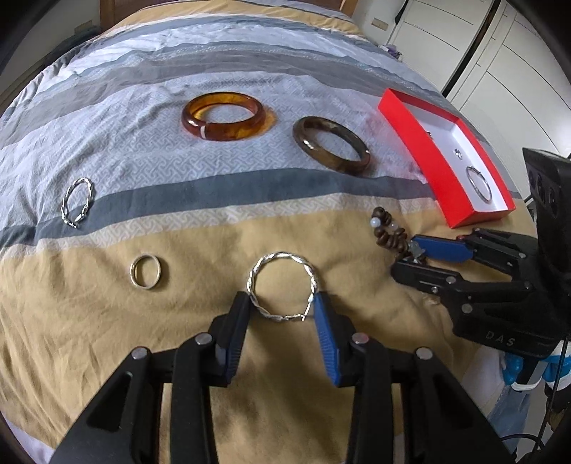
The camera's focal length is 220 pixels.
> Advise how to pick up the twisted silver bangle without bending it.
Grip its rim gently.
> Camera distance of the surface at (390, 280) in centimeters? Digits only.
13.2
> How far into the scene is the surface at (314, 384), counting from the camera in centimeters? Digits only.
9.7
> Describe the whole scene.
Several bangles and smaller rings are spread out on a bed with a striped cover in grey, white and tan. A red box with a white interior sits on the right, and a second black gripper reaches in beside it. The black fingers of the nearest gripper extend from the bottom edge toward a twisted silver bangle.
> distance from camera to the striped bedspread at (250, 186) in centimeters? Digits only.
14.0
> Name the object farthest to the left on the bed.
A twisted silver-coloured ring or bangle
